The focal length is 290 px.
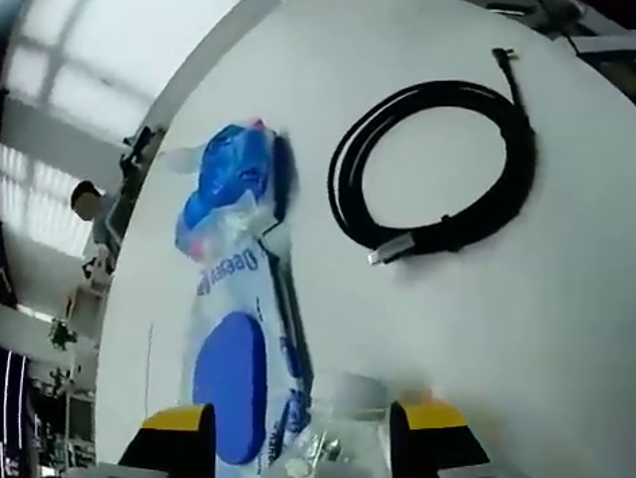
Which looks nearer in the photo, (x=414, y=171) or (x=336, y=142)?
(x=414, y=171)

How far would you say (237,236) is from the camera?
0.221m

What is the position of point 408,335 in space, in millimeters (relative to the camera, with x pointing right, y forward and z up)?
(45, 129, -47)

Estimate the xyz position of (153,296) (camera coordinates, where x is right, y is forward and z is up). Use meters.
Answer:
(-0.263, 0.396, -0.086)

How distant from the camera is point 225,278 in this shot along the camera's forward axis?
21.9 centimetres

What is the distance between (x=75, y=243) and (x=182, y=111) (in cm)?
341.4

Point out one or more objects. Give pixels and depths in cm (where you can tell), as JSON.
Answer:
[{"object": "flat wipes pack", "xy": [231, 372], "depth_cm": 17.8}, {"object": "white table", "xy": [584, 337]}, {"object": "crumpled blue bag", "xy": [227, 182], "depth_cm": 22.6}, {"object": "coiled black cable", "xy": [436, 182]}]

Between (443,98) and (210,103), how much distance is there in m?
0.743

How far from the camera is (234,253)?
0.693 feet

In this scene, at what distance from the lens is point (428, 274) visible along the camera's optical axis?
0.136 m

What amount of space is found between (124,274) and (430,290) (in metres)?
0.795

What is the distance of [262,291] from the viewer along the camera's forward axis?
194 mm

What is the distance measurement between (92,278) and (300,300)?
3.317 metres

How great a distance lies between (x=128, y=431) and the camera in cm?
32.6

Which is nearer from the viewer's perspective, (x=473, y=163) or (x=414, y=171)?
(x=473, y=163)

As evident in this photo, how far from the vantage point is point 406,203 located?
162 millimetres

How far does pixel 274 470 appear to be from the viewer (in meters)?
0.090

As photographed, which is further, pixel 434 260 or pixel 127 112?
pixel 127 112
